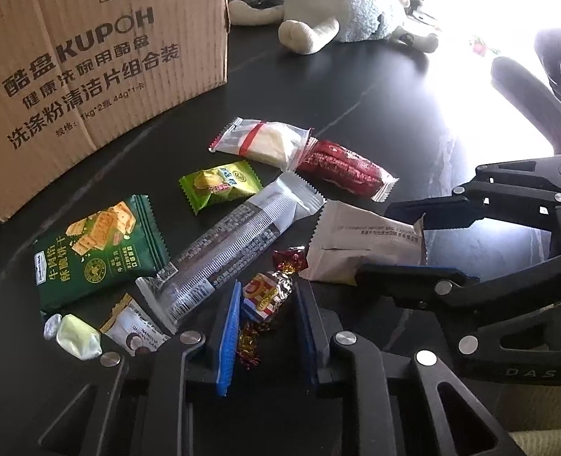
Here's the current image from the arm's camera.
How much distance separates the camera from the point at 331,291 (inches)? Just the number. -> 5
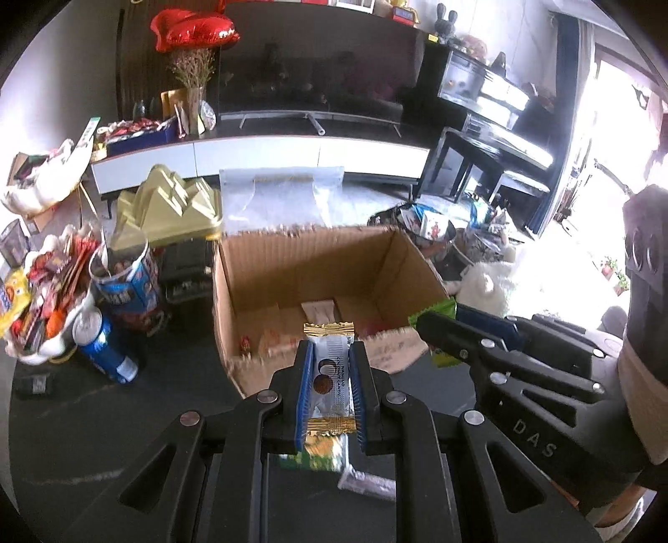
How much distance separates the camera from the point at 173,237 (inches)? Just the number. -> 13
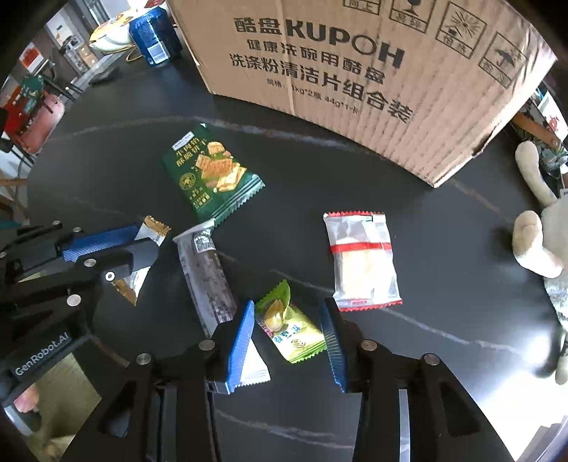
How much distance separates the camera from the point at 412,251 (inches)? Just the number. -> 5
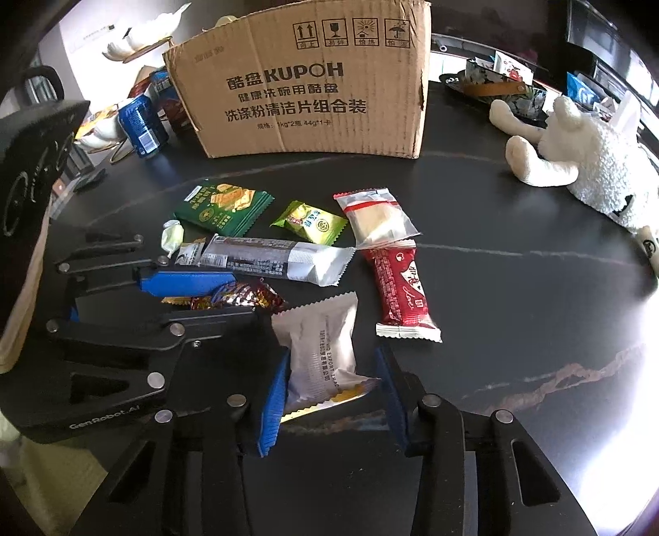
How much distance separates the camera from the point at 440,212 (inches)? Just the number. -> 7
